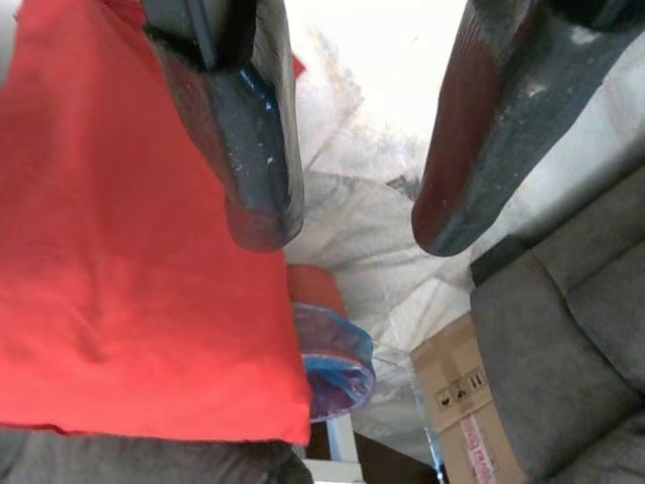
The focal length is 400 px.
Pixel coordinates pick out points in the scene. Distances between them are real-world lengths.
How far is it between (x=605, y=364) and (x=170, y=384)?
68.2 centimetres

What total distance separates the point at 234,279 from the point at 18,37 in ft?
1.200

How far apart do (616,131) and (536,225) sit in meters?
0.239

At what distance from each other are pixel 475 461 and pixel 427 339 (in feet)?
1.108

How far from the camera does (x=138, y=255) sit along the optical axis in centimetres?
30.5

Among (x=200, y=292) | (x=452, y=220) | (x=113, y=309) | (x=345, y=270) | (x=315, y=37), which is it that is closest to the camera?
(x=452, y=220)

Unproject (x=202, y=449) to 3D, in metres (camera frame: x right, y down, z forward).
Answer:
(-0.106, 0.175, 0.346)

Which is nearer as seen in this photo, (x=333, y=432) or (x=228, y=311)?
(x=228, y=311)

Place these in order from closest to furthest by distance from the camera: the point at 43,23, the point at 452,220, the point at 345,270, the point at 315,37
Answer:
the point at 452,220, the point at 43,23, the point at 315,37, the point at 345,270

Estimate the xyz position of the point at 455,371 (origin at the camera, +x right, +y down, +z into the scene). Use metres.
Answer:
(0.350, 0.331, 1.067)

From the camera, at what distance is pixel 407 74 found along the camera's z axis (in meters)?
0.648

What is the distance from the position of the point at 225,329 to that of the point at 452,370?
35.43 inches

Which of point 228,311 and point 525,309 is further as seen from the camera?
point 525,309

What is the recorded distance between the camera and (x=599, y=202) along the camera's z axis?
2.544 ft

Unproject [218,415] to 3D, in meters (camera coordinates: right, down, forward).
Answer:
(-0.086, 0.136, 0.322)

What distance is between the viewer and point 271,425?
34.9cm

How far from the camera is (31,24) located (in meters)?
0.435

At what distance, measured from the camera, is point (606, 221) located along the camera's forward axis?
75.3 centimetres

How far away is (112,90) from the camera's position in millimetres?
378

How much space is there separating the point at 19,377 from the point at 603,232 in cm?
88.3

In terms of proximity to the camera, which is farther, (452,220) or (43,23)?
(43,23)

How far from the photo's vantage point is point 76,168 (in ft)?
1.019

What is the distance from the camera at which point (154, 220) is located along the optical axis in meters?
0.331
